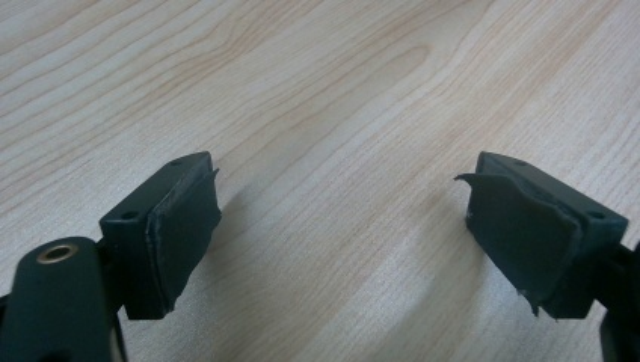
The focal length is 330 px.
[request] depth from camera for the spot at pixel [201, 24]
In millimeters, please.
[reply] Approximately 140 mm.
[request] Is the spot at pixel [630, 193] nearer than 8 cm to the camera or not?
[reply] no
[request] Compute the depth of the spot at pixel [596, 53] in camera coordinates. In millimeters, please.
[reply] Close to 134 mm.
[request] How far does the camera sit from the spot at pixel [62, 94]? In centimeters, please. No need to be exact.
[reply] About 13 cm.
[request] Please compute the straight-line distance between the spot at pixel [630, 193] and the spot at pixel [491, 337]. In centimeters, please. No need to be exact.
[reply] Straight line: 7 cm.
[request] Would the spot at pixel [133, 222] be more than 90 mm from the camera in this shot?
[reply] no
